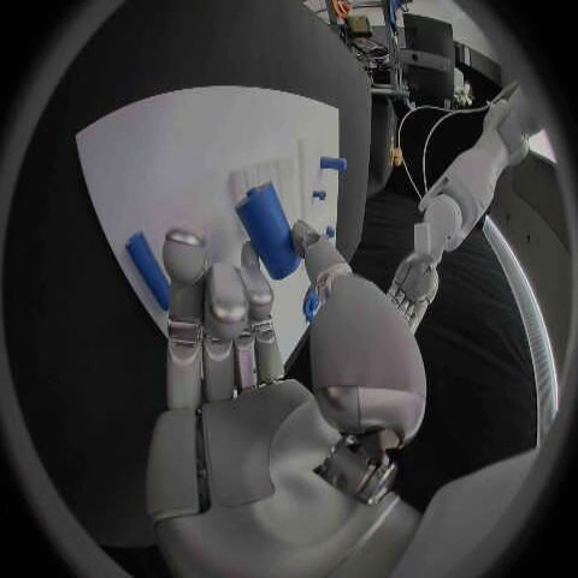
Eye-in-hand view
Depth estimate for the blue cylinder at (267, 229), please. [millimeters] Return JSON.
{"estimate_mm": 120}
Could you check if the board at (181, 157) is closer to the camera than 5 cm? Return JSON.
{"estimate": false}
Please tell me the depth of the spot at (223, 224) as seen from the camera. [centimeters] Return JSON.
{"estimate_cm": 14.4}
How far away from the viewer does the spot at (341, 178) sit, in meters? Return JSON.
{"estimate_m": 0.344}
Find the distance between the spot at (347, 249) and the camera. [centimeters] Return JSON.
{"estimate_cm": 56.5}
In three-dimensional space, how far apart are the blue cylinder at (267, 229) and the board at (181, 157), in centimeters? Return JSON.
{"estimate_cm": 8.3}
